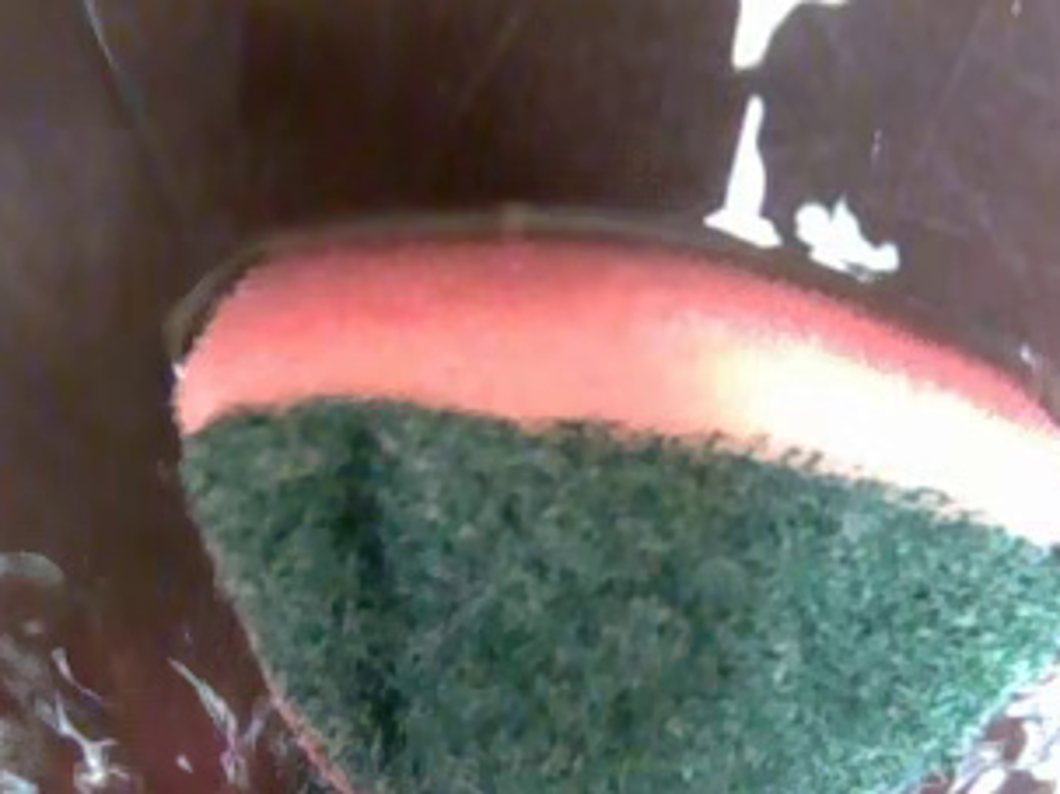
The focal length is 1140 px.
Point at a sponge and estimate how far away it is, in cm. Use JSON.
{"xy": [620, 645], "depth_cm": 6.9}
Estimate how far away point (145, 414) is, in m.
0.081
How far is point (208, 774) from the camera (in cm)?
9.2
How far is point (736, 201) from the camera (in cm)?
7.6
